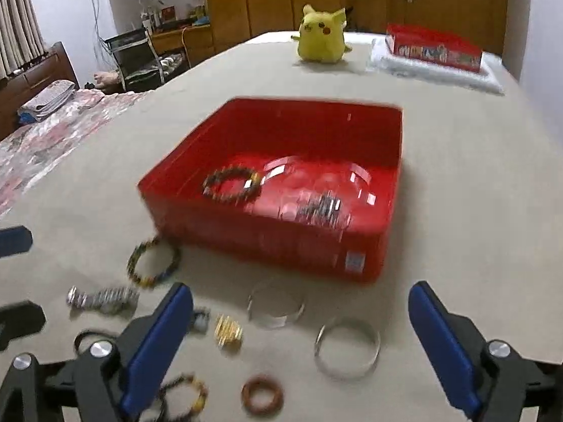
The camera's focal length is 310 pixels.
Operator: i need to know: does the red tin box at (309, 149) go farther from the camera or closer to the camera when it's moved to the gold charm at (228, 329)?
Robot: Closer.
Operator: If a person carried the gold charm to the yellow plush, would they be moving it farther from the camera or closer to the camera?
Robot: Farther.
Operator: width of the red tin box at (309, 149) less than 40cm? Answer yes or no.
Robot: Yes.
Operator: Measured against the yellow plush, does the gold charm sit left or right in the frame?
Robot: Left.
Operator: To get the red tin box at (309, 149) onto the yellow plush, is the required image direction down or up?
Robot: Up.
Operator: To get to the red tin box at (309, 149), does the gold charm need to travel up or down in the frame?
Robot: Up.
